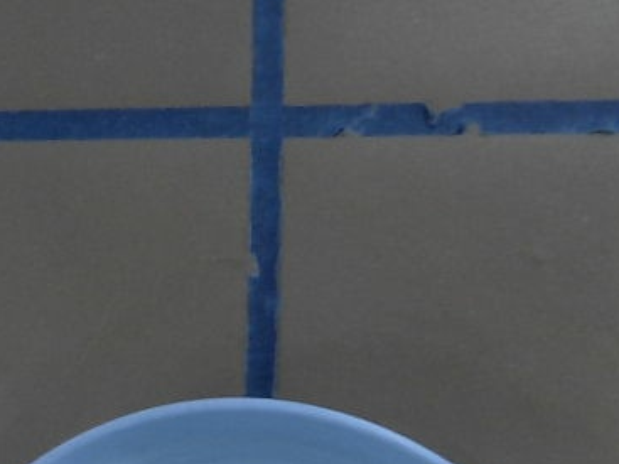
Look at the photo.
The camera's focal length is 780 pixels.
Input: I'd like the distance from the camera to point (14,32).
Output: 9.9 in.
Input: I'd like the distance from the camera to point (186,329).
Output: 9.1 in.
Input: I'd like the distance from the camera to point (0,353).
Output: 9.3 in.
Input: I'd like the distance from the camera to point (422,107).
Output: 9.2 in.
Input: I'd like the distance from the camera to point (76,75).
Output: 9.7 in.
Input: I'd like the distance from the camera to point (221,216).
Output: 9.3 in.
